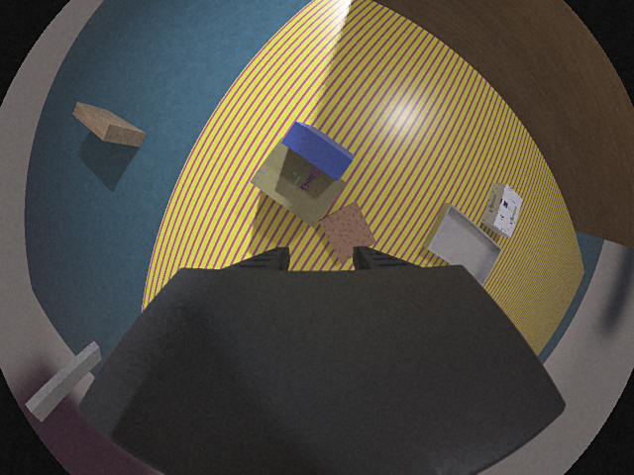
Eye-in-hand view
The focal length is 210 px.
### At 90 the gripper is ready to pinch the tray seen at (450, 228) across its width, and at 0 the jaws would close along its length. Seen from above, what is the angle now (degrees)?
roughly 29 deg

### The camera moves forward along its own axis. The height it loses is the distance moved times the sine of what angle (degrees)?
roughly 78 deg

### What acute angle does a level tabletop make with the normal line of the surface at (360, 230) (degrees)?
roughly 79 deg

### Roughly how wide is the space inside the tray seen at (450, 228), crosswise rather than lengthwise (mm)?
roughly 69 mm

